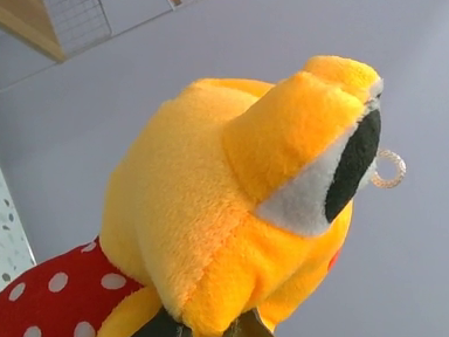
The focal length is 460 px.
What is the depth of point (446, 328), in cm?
76.9
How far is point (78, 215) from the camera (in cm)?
84.0
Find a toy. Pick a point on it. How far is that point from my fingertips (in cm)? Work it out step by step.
Where the fingertips would meet: pixel (214, 288), depth ≈ 14.8 cm
Toy: pixel (228, 210), depth ≈ 10.3 cm
Ahead = object depth − fingertip depth = 10.3 − 14.8 = -4.5 cm
Right of the fingertips ≈ 0.6 cm
Down from the fingertips ≈ -2.5 cm
Straight-line distance = √(ahead² + right² + down²) = √((-4.5)² + 0.6² + (-2.5)²) = 5.2 cm
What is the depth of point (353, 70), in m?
0.11
